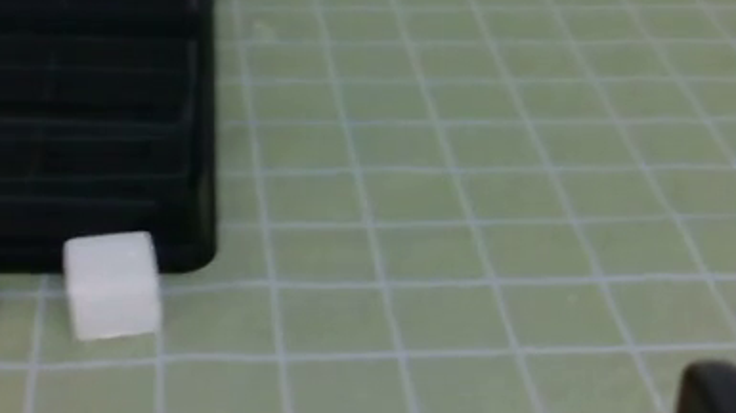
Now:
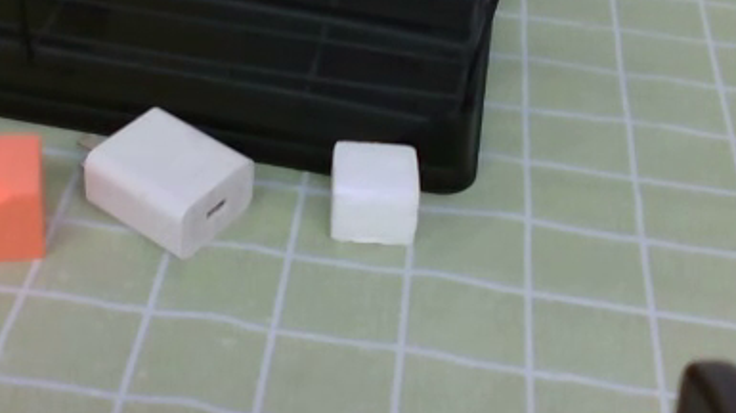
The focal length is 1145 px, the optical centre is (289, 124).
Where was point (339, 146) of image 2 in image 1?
[68, 245]
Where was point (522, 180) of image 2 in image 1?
[263, 245]
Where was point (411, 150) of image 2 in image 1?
[145, 235]
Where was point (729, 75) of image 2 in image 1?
[442, 109]
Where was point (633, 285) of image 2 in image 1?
[380, 331]
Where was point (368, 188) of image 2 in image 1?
[104, 282]
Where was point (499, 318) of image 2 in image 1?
[256, 389]
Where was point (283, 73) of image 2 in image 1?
[5, 177]
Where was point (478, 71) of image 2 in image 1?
[204, 144]
